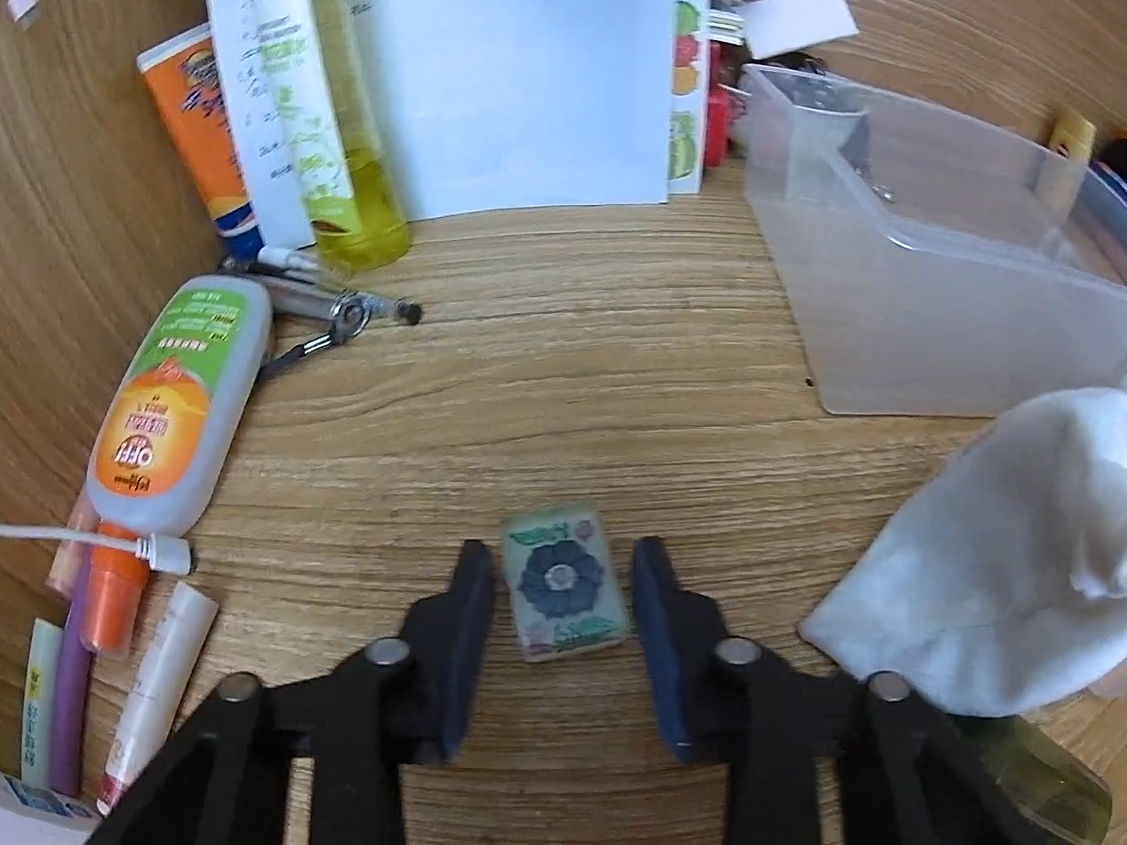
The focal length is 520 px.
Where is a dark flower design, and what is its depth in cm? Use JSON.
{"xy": [562, 580], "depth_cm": 11.8}
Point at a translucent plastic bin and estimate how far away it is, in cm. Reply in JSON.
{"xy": [957, 270], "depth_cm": 9.9}
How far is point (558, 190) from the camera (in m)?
0.23
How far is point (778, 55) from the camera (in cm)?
21.0
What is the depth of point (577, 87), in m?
0.19
